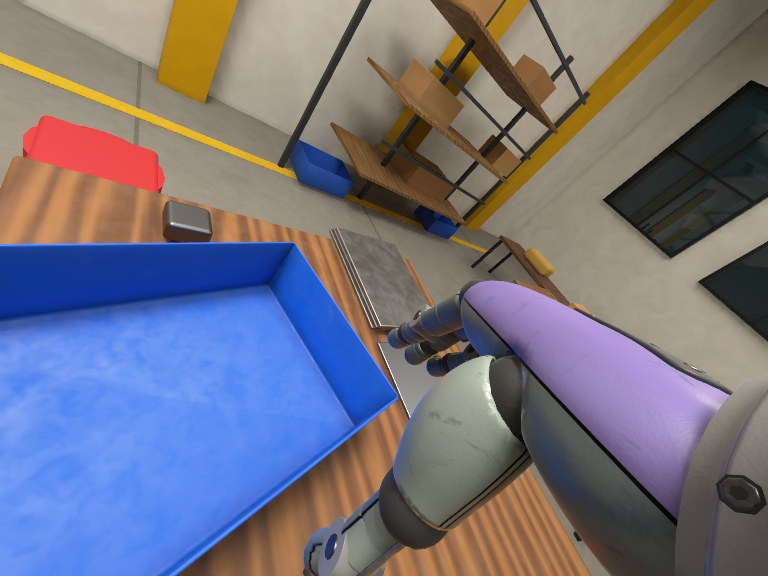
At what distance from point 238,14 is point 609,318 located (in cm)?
718.1

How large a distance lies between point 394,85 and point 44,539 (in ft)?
10.292

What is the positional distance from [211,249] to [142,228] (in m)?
0.232

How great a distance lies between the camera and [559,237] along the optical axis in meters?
6.826

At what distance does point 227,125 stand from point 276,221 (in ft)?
4.229

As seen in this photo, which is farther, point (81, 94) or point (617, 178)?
point (617, 178)

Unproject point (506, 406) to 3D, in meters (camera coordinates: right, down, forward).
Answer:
(0.029, 0.028, 0.073)

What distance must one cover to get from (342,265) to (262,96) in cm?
316.2

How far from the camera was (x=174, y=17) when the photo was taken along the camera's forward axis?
2394 millimetres

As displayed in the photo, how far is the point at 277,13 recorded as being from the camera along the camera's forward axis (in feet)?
9.159

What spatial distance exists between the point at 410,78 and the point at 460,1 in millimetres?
690

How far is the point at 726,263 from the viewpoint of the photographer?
5011 mm

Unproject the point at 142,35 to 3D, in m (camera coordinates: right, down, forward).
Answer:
(-2.002, -2.093, 2.579)

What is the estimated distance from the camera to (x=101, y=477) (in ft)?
1.263

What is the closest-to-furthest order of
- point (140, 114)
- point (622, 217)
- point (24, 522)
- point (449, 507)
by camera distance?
point (449, 507) → point (24, 522) → point (140, 114) → point (622, 217)

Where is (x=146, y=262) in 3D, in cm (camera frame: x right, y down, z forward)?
(-37.3, -4.0, 48.9)

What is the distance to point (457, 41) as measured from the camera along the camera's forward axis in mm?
3454

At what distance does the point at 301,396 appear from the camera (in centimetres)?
62.3

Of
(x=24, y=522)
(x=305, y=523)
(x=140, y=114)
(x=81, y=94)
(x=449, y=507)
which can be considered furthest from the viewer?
(x=140, y=114)

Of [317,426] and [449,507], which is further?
[317,426]

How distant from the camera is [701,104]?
17.821ft

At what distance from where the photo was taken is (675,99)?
5.688 m

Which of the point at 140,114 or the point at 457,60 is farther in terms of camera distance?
the point at 457,60
